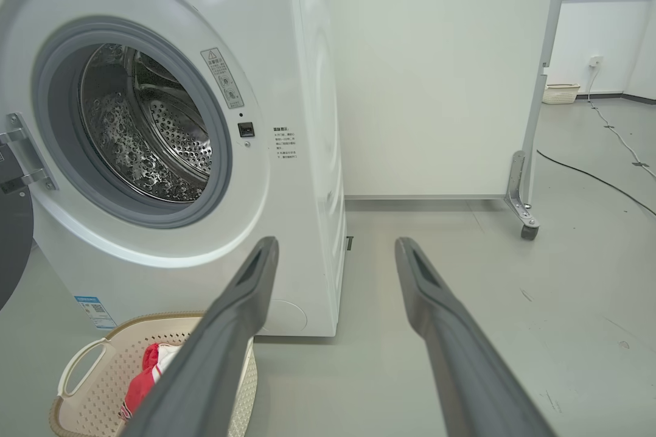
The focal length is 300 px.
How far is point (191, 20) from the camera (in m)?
0.351
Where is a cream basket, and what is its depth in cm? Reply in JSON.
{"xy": [85, 408], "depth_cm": 44.9}
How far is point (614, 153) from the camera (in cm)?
137.2
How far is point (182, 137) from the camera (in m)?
0.785
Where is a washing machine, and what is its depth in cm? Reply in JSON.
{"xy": [137, 122], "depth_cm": 74.2}
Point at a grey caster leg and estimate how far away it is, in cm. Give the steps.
Location: (512, 198)
Opposite edges: (511, 163), (527, 239)
Apparent size = √((527 - 511)² + (239 - 163)²) = 78 px
Actual size ≈ 24.0 cm
Depth = focal length × actual size / apparent size = 300 × 24.0 / 78 = 92.3 cm
